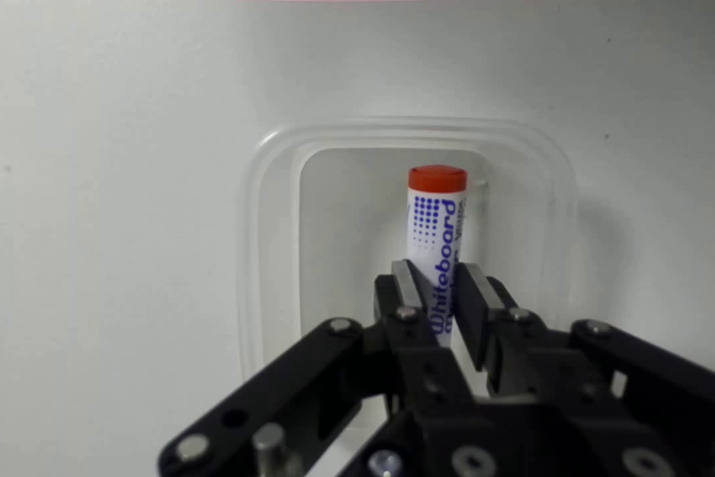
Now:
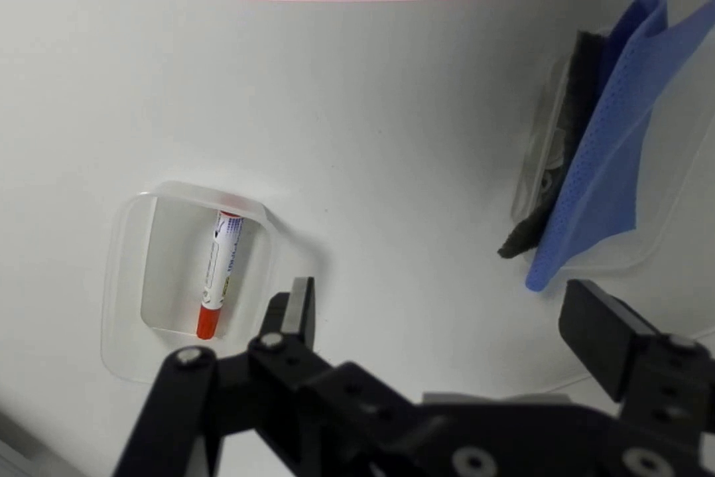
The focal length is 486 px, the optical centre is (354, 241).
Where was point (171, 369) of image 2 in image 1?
on the gripper
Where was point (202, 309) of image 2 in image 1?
hidden
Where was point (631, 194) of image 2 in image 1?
out of view
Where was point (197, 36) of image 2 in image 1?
out of view
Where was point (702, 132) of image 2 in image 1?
out of view
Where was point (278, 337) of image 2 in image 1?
on the gripper
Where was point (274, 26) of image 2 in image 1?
out of view
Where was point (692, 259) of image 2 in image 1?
out of view
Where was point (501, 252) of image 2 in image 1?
out of view
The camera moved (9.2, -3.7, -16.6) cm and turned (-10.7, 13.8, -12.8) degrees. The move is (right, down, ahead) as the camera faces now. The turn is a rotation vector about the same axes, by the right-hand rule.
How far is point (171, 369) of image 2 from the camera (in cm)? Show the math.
In image 1: it moves with the camera, so can't triangulate
Depth ~ 10.4 cm
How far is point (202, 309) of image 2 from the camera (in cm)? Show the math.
In image 1: hidden, so can't triangulate
Depth ~ 39.8 cm
